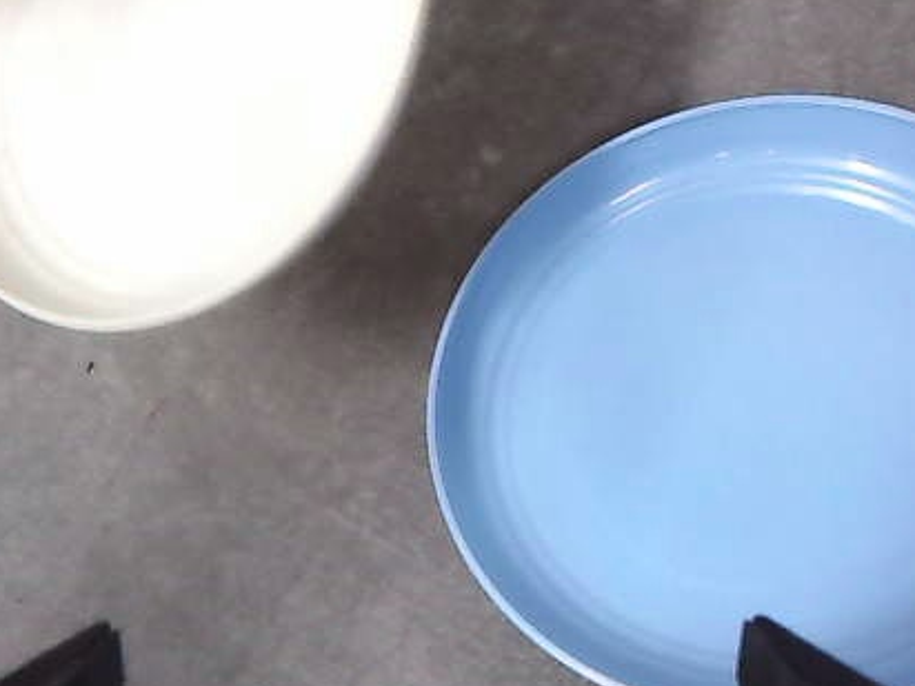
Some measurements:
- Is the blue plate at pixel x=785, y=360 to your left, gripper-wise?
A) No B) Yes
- A)
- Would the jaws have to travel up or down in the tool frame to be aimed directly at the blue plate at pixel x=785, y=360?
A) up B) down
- B)
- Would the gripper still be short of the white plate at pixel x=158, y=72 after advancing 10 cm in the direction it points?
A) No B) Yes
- B)
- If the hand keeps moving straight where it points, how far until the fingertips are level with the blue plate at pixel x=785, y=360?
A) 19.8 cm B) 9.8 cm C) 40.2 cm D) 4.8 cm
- A)
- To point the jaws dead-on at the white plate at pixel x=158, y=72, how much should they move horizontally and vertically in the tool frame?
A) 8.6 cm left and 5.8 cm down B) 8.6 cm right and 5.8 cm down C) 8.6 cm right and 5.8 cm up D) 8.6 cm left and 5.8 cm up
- D)
